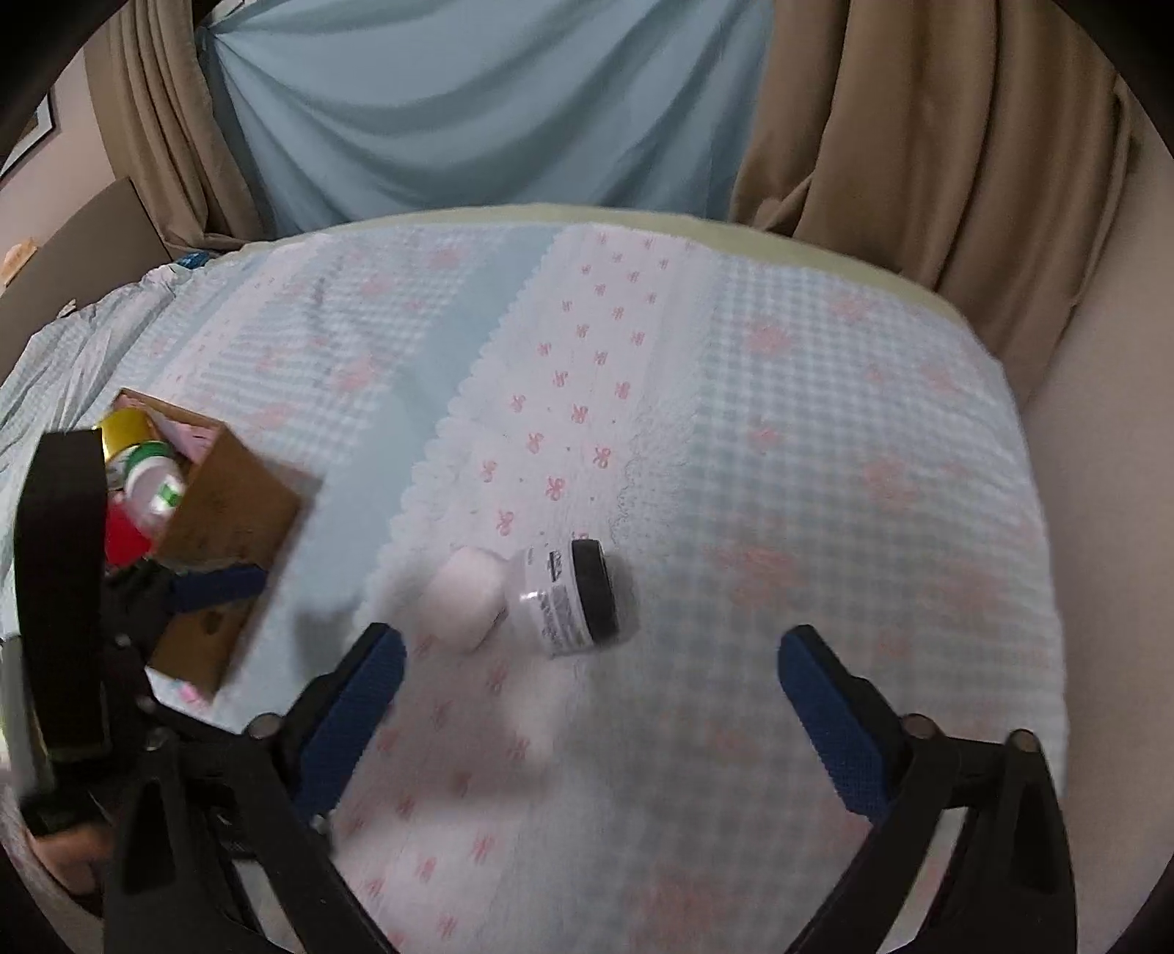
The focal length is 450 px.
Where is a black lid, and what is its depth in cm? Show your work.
Position in the image: (593, 581)
Opposite edges: (582, 539), (608, 642)
Size in the image = sqrt((608 - 582)^2 + (642 - 539)^2) = 106 px
Physical size: about 5.1 cm
Depth = focal length * physical size / size in the image = 450 * 5.1 / 106 = 21.7 cm
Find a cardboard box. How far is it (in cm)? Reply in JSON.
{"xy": [234, 511], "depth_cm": 22.9}
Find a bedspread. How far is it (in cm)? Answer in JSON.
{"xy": [789, 445], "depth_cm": 28.3}
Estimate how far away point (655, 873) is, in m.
0.16
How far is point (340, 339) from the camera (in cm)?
39.2
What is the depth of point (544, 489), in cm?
28.2
